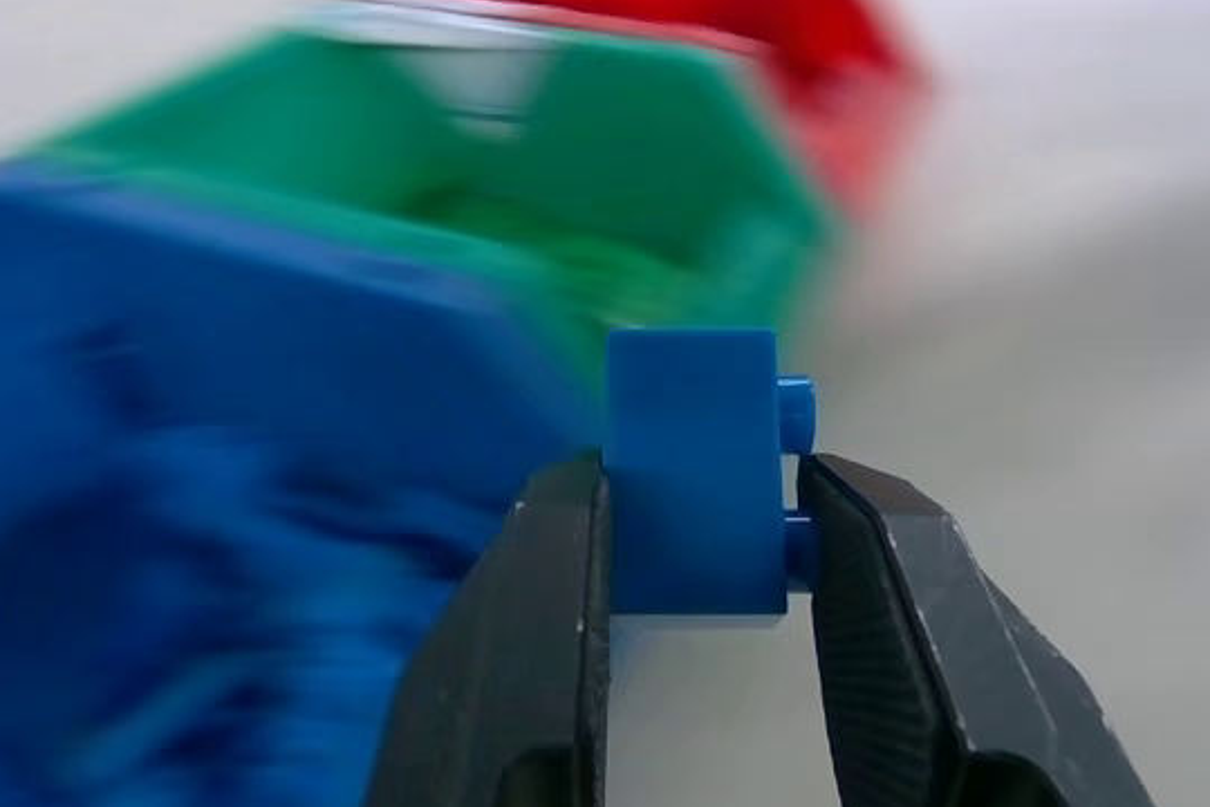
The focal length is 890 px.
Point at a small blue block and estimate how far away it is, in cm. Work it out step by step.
Position in the image: (702, 420)
Opposite edges: (708, 330), (708, 615)
Size in the image = 615 - 330 = 285 px
Physical size ≈ 3.0 cm
Distance from the camera = focal length × physical size / size in the image = 890 × 3.0 / 285 = 9.4 cm
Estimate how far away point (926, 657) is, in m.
0.062
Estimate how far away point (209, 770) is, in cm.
16.2
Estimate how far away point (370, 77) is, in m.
0.263
